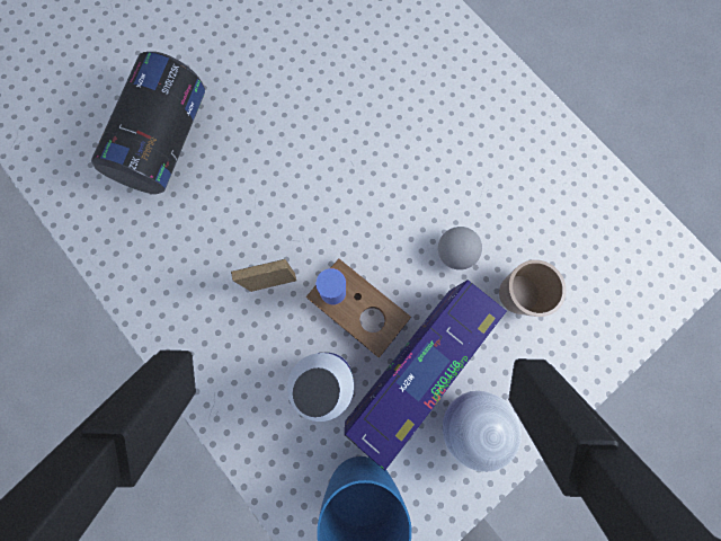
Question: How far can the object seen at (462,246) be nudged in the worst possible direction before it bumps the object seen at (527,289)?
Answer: 0.032 m

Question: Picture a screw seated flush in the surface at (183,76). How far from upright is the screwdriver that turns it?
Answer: 47°

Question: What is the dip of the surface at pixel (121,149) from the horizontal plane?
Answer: 8°

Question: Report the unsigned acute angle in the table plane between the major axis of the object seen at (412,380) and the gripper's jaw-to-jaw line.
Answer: 52°

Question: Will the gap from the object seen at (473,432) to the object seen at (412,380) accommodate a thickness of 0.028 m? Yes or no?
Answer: no

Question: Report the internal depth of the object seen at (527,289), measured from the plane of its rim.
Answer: 0.039 m

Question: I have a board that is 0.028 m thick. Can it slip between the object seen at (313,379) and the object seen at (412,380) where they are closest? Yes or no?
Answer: no

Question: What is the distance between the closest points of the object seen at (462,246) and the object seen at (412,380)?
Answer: 0.018 m

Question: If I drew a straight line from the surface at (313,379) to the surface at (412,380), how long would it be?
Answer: 0.105 m

